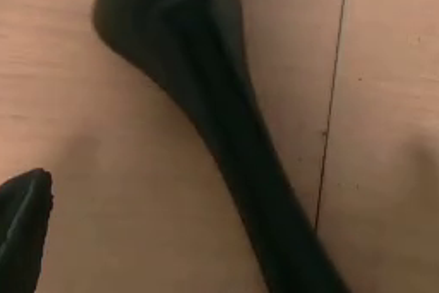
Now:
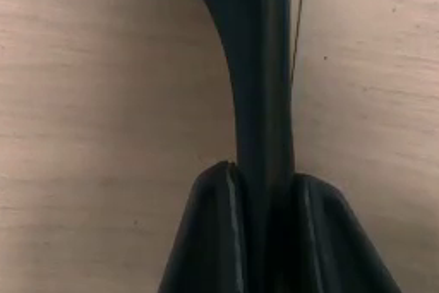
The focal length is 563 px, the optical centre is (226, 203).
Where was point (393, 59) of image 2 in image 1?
[416, 81]
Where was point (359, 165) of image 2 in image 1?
[385, 170]
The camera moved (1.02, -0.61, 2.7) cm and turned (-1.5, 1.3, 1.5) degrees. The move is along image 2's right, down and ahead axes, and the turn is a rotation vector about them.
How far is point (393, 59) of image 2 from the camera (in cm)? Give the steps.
In image 1: (416, 81)
Lens distortion: small
With the camera's turn undone = (416, 81) rotated by (1.5, -1.3, -1.5) degrees = (400, 62)
Shift in x = 400 - 393 = 7 px, too small to triangulate
Depth by eye ~ 15.6 cm
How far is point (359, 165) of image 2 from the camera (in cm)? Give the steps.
In image 1: (385, 170)
Lens distortion: small
With the camera's turn undone = (385, 170) rotated by (1.5, -1.3, -1.5) degrees = (370, 151)
Shift in y = 151 - 165 = -14 px
Pixels from centre = 151 - 203 = -52 px
Depth = (focal length * move down - pixels from centre * move ahead) / shift = (563 * (-0.61) - (-52) * 2.7) / (-14) = (-343.43 - (-140.4)) / (-14) = -203.03 / (-14) = 14.5 cm
